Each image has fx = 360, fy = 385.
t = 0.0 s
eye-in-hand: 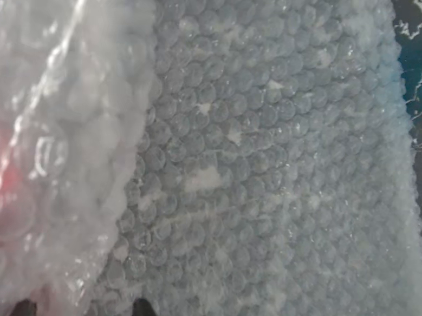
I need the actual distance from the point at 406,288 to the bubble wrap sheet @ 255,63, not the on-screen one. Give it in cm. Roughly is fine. 17
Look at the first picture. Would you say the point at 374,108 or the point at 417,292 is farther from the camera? point at 417,292
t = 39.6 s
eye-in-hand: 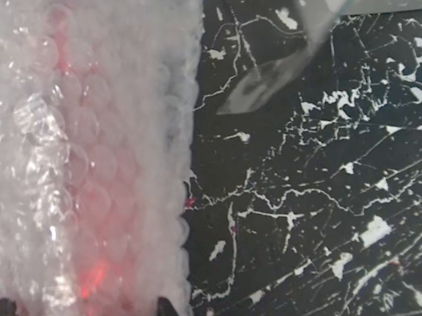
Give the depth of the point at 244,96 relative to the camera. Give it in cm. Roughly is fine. 20
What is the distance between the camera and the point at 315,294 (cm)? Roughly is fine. 20
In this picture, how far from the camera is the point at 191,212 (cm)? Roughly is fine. 18
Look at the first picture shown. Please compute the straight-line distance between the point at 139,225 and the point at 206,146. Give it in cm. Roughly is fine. 5
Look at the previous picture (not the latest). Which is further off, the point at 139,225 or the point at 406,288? point at 406,288
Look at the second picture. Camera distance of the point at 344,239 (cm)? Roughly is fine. 22
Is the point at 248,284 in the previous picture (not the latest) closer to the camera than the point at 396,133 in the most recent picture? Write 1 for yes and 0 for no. 1
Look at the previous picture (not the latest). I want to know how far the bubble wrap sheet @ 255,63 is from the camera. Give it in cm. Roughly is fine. 19
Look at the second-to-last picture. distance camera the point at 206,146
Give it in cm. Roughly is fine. 18
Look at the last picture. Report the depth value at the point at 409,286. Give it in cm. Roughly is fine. 24
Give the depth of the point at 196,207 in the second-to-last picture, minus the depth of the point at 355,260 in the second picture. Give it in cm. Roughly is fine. -4
